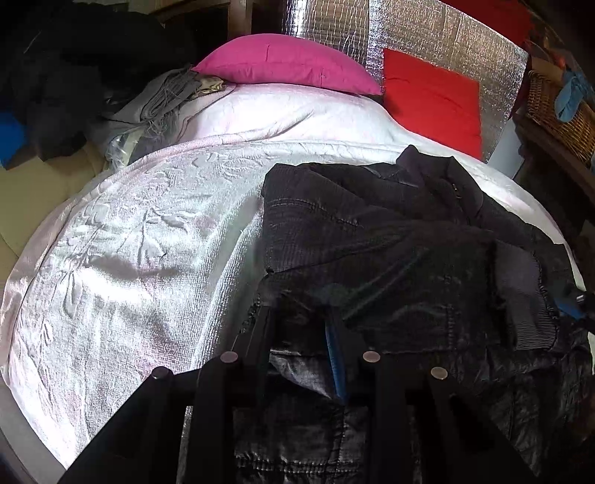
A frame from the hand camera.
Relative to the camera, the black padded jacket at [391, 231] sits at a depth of 16 centimetres.
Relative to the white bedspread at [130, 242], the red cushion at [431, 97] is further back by 32 centimetres.
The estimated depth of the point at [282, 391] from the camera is 11 centimetres.
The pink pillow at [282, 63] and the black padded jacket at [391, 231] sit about 43 centimetres from each other.
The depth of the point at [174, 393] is 6 centimetres.
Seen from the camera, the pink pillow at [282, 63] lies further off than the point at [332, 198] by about 16 centimetres.
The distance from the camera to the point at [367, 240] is 15 centimetres.
